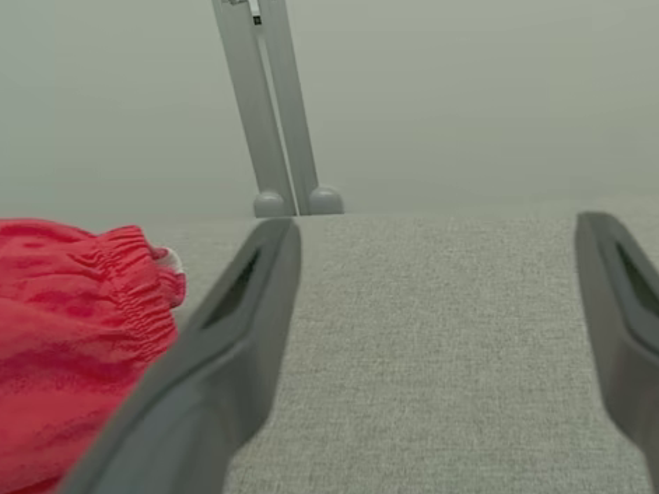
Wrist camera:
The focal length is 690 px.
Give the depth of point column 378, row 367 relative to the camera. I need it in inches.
13 inches.

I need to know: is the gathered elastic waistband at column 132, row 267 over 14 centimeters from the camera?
Yes.

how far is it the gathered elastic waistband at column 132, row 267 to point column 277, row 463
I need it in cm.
10 centimeters.

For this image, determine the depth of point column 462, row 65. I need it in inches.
29 inches.

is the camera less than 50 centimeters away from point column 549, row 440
Yes.

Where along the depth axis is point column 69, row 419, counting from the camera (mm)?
252 millimeters.

